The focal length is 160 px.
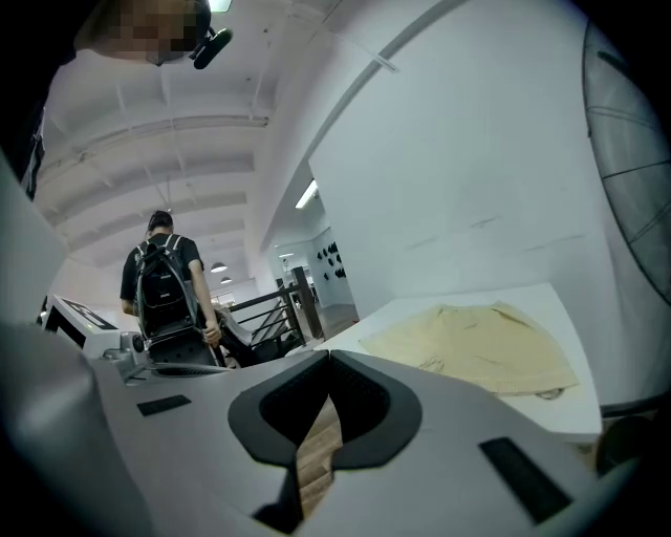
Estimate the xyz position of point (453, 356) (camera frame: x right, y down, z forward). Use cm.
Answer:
(28.6, 19.2, 29.6)

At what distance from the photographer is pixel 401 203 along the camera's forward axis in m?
0.755

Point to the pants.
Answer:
(482, 341)

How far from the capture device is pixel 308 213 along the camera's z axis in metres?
4.531

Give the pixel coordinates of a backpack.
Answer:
(166, 283)

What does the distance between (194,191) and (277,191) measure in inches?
95.04

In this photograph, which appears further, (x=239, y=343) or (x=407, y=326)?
(x=239, y=343)

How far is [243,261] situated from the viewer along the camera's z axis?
15.319ft

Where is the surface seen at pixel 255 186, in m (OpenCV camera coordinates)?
(-1.555, -1.787, 2.735)

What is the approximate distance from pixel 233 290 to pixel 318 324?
3624mm

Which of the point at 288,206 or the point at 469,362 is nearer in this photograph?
the point at 469,362

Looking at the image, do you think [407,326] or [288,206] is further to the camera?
[288,206]

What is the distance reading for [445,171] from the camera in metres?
0.534

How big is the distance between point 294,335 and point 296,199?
202.2 cm

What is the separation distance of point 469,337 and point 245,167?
3.850m

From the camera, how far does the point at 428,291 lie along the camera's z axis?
0.757m

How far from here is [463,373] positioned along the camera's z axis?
23.3 centimetres

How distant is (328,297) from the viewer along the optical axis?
196.54 inches

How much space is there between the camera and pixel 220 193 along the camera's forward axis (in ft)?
10.088
